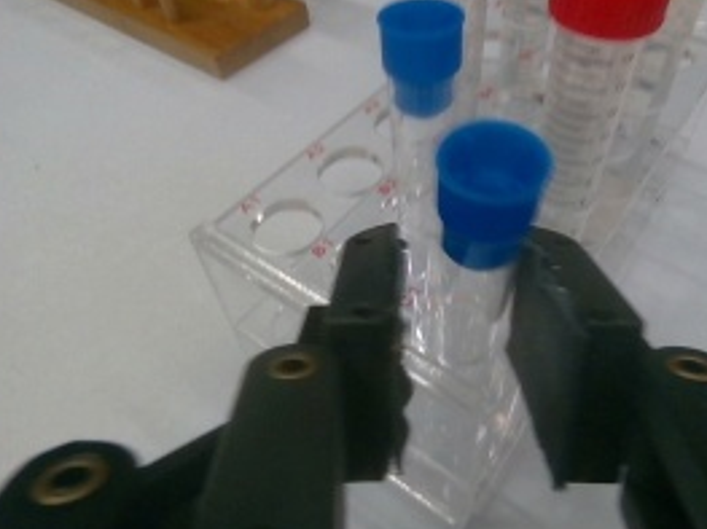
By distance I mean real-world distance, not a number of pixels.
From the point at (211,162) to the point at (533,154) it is 21.9 centimetres.
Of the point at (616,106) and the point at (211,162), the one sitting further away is the point at (211,162).
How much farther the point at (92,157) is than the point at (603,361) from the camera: 20.5 centimetres.
